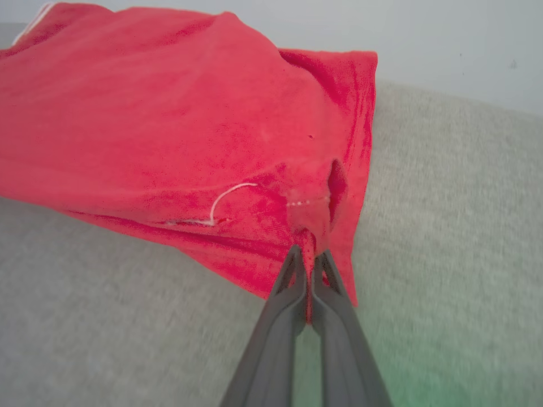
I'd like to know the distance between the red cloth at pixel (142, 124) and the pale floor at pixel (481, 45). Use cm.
Around 41.0 cm.

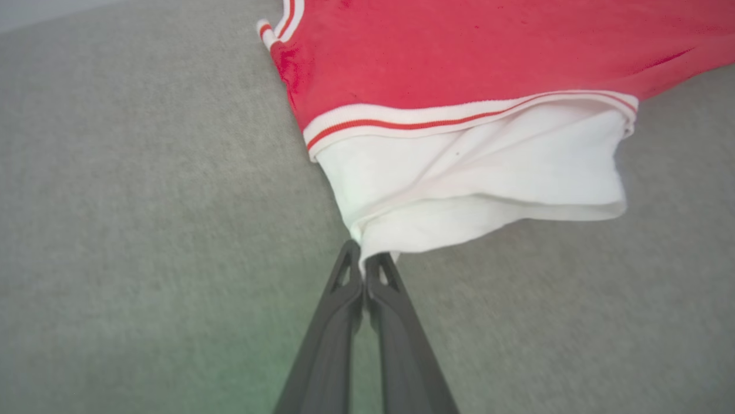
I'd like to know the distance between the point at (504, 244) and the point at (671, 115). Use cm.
Around 15.0 cm.

